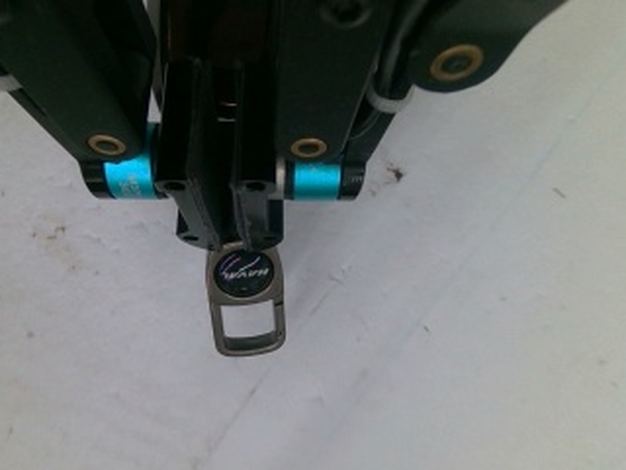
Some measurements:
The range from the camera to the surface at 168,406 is 0.157 meters.
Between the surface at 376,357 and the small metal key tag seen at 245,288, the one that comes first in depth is the small metal key tag seen at 245,288.
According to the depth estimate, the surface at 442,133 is 0.143 meters from the camera.
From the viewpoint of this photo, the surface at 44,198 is 0.134 meters away.
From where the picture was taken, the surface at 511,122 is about 0.145 meters away.
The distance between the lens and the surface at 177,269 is 0.144 meters.
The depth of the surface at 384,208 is 0.147 meters.
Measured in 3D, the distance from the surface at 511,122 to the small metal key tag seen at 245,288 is 0.105 meters.
